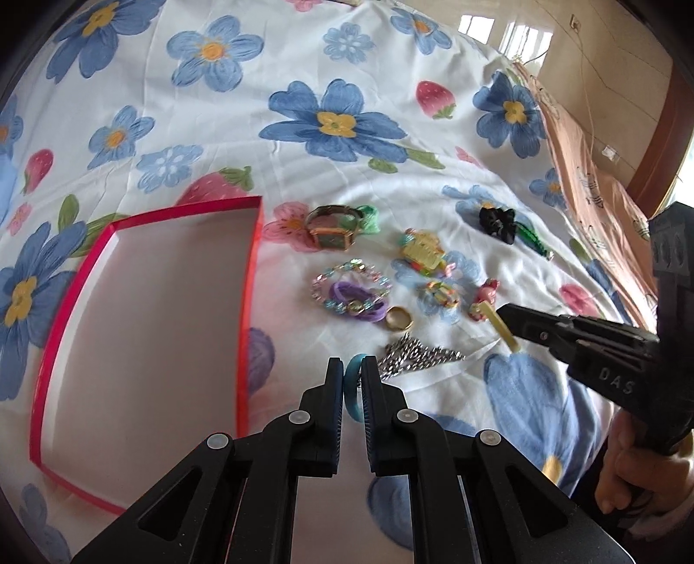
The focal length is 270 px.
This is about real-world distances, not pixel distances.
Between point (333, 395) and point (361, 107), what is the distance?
0.58 meters

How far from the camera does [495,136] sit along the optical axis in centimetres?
54.3

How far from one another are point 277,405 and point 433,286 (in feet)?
0.58

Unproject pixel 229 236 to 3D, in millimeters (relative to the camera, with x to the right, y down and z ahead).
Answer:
(-124, -62, 246)

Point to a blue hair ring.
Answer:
(352, 382)

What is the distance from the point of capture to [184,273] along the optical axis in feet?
0.70

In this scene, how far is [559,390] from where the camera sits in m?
0.18

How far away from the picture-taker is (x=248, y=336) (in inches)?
7.04

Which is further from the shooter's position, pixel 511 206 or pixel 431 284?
pixel 511 206

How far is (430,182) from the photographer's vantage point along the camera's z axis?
15.12 inches

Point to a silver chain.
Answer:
(417, 354)

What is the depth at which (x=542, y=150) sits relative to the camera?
510 mm

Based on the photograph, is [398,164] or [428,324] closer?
[428,324]

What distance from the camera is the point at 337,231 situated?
249 mm

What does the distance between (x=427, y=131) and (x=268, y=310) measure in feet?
1.78

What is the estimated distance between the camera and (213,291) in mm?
206

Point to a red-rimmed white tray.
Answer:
(250, 282)

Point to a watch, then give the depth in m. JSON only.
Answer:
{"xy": [332, 232], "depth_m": 0.250}

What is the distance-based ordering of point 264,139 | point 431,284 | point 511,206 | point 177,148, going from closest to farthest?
point 431,284, point 177,148, point 264,139, point 511,206

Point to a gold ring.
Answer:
(399,319)

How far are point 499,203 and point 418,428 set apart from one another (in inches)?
18.40

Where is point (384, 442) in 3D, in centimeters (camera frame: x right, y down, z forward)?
(1.0, 4.3, 7.1)
